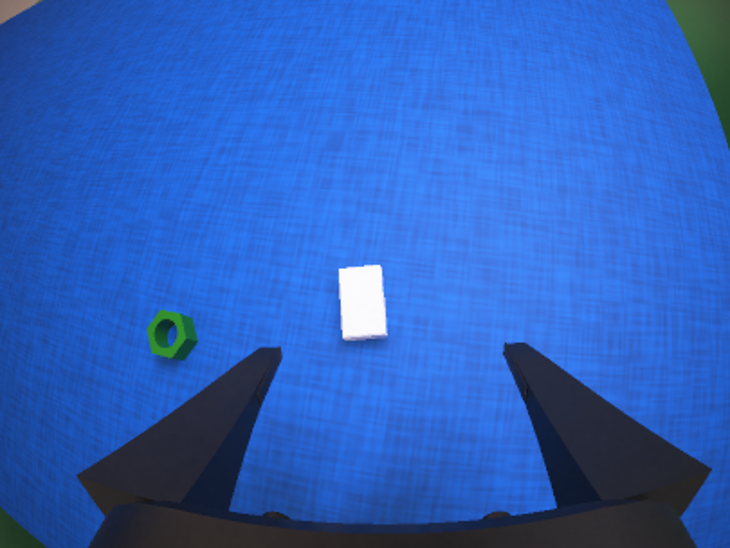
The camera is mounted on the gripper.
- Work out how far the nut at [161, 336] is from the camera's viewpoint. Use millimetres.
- I'd say 261 millimetres.
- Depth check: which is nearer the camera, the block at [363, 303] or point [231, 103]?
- Should be the block at [363, 303].
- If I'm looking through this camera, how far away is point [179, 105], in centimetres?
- Approximately 33.9 centimetres.
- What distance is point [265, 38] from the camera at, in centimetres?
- That's 35.2 centimetres.
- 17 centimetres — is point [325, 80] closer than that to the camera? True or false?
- false
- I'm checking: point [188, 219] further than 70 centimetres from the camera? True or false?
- false
